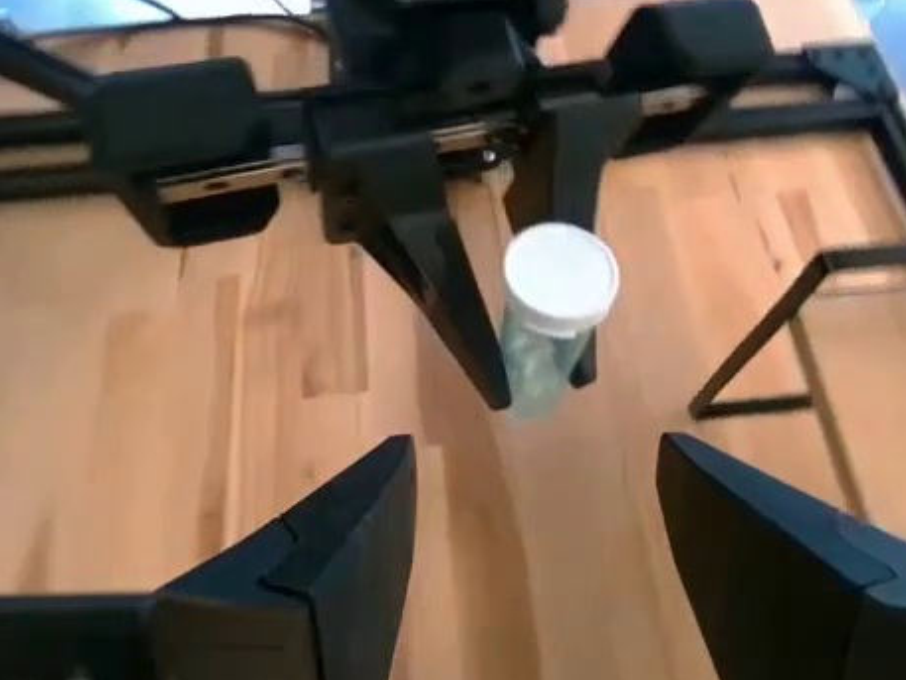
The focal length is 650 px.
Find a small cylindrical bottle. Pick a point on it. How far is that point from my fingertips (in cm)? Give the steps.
Where the fingertips would meet: pixel (549, 459), depth ≈ 10.9 cm
Small cylindrical bottle: pixel (560, 262), depth ≈ 14.4 cm
Forward = object depth - fingertip depth = 14.4 - 10.9 = 3.5 cm
Right of the fingertips ≈ 0.6 cm
Down from the fingertips ≈ -3.8 cm
Distance = √(forward² + right² + down²) = √(3.5² + 0.6² + (-3.8)²) = 5.2 cm
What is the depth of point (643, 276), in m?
0.460
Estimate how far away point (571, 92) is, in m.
0.190
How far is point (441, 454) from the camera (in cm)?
40.1
